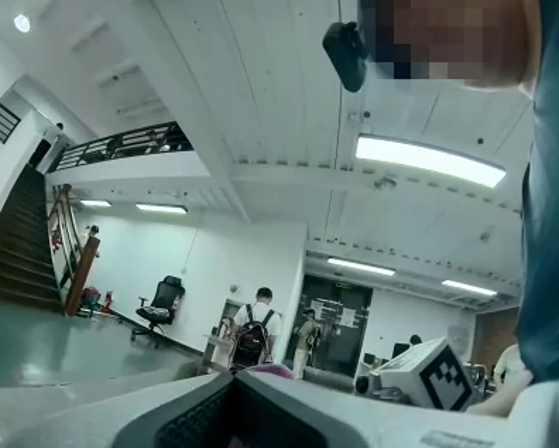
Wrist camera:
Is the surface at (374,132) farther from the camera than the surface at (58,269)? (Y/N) N.
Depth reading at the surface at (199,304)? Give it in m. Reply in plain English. Roughly 3.13 meters.
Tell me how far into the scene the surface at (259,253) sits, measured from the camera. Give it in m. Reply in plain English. Looks like 3.43 meters.
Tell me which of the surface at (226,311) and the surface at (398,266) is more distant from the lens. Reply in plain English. The surface at (398,266) is the farther one.
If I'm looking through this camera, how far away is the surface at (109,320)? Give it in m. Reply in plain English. Roughly 2.79 meters.
